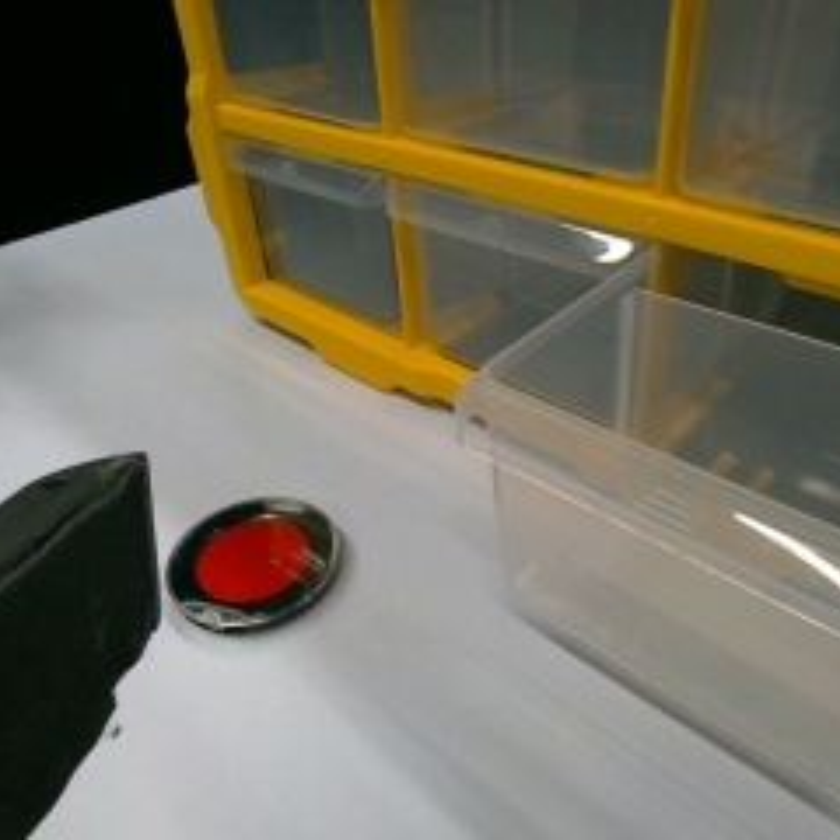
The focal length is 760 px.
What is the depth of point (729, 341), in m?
0.212
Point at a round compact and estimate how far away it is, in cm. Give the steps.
Pixel: (253, 565)
Endpoints: (177, 604), (330, 527)
Size in the image = sqrt((330 - 177)^2 + (604 - 527)^2) = 171 px
Real size ≈ 5.9 cm
Depth = focal length * real size / size in the image = 760 * 5.9 / 171 = 26.2 cm
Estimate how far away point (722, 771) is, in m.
0.205
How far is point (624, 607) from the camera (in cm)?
19.3
